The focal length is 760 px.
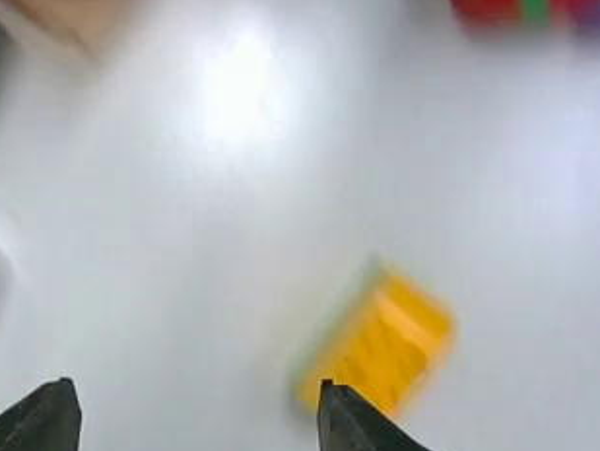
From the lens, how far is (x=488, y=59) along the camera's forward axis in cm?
32.5

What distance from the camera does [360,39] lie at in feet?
1.050

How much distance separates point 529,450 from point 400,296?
0.105 metres

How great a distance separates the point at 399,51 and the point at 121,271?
0.144 m

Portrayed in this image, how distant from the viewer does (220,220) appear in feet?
1.037

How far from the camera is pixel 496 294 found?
32.7cm

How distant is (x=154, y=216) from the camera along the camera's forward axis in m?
0.314

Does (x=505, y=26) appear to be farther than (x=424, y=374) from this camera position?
Yes

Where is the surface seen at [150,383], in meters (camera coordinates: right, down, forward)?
(-0.063, 0.067, 0.315)

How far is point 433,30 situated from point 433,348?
0.131m

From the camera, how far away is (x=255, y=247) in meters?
0.318

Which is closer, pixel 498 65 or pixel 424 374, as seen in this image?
pixel 424 374

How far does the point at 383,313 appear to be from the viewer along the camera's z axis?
0.915 feet

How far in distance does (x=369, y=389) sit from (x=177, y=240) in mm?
101

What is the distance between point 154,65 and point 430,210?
5.03 inches

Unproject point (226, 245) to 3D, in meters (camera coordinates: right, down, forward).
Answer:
(-0.031, 0.009, 0.316)

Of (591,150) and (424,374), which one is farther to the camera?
(591,150)

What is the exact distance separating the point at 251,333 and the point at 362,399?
7.47 inches

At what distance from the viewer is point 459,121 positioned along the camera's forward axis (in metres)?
0.324

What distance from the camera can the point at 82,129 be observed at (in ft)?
1.018

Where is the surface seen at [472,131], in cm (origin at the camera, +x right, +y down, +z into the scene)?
(7.0, -3.8, 32.5)
